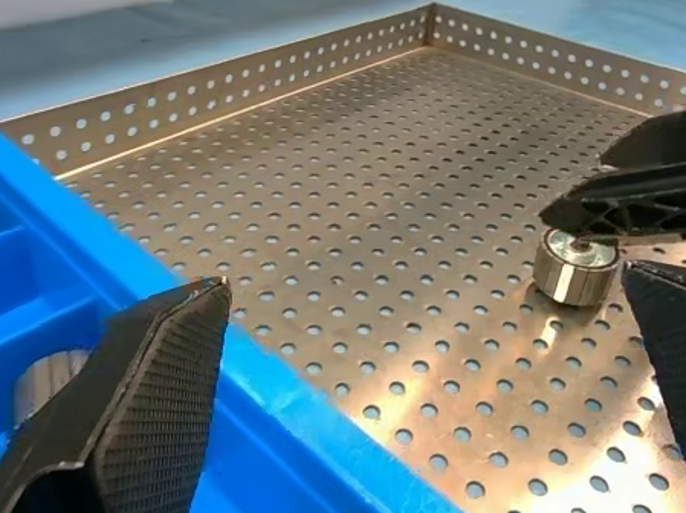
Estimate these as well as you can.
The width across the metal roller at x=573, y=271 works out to 3 centimetres.
